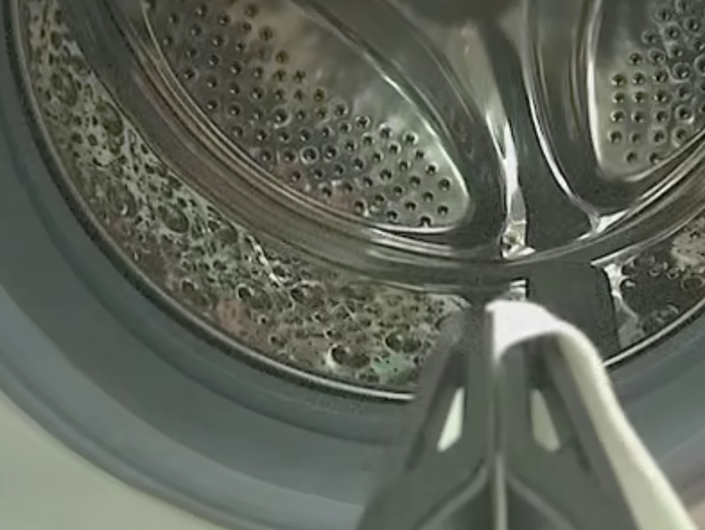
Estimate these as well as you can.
Query: Please tell me the depth of the spot at (677, 432) as seen from the camera.
Result: 313 millimetres
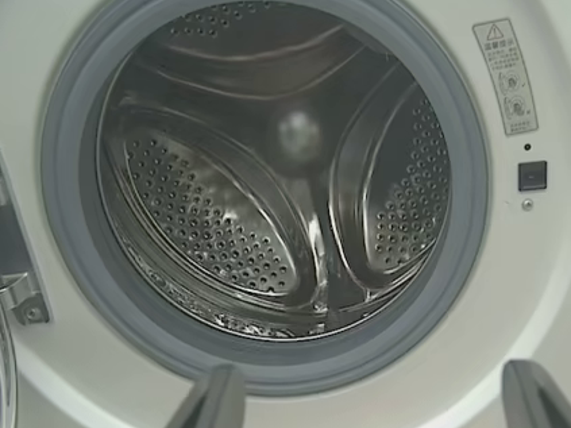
Query: Please tell me the depth of the spot at (135, 24) as seen from the camera.
Result: 502 millimetres
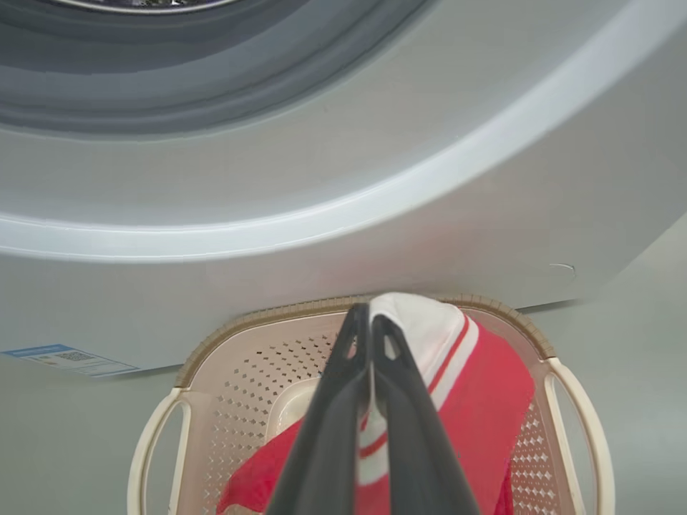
Query: Please tell me the depth of the spot at (288, 406) as seen from the camera.
Result: 350 millimetres
